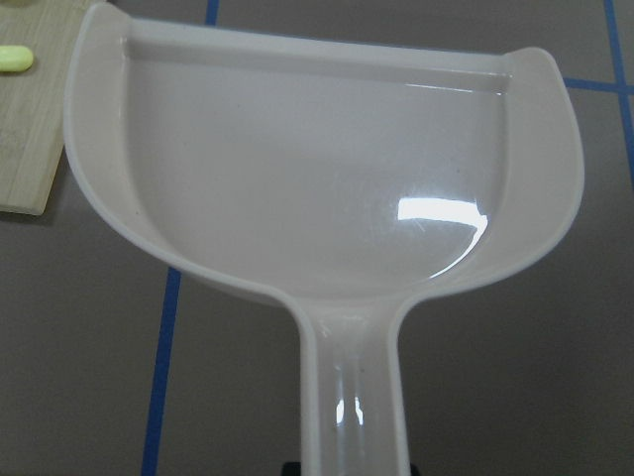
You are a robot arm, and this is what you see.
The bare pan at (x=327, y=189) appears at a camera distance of 8.7 inches.
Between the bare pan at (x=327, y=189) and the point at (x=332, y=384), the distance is 4.3 inches.
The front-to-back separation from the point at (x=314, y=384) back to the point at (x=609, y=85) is 13.0 inches.
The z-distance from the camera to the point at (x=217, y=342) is 13.9 inches.
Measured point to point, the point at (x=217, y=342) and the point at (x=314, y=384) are 9.3 inches apart.
